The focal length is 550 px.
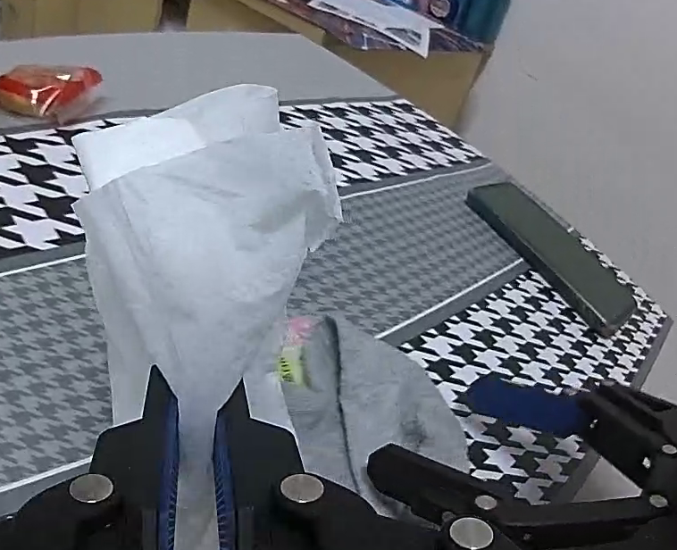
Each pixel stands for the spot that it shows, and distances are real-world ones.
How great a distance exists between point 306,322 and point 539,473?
0.146 meters

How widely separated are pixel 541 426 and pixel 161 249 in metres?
0.202

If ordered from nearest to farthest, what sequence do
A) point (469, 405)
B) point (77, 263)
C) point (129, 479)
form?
point (129, 479) < point (77, 263) < point (469, 405)

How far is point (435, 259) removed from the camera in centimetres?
36.4

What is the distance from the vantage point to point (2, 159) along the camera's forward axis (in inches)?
10.96

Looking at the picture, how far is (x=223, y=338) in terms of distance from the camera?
3.92 inches

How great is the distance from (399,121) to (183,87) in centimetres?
21.9

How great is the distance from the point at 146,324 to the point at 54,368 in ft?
0.435

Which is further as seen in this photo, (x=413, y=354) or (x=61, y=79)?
(x=61, y=79)

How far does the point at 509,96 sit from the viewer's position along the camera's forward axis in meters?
1.158

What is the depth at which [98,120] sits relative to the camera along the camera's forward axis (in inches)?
13.52

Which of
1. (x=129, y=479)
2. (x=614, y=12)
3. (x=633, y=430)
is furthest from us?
(x=614, y=12)

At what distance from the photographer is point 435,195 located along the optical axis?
435 millimetres

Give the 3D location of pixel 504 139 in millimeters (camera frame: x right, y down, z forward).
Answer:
(390, -295, 1197)

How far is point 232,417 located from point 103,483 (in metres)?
0.030

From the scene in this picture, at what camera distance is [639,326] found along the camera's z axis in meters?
0.414

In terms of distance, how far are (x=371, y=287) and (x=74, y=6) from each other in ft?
4.332

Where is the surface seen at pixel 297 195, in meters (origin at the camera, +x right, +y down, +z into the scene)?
(-0.009, -0.017, 0.119)

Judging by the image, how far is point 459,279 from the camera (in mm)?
357

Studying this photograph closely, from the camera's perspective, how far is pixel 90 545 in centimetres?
6.6

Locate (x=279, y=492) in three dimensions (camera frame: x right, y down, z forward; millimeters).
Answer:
(-8, 34, 81)

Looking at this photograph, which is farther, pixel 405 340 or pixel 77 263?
pixel 405 340

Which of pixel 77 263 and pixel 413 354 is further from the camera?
pixel 413 354
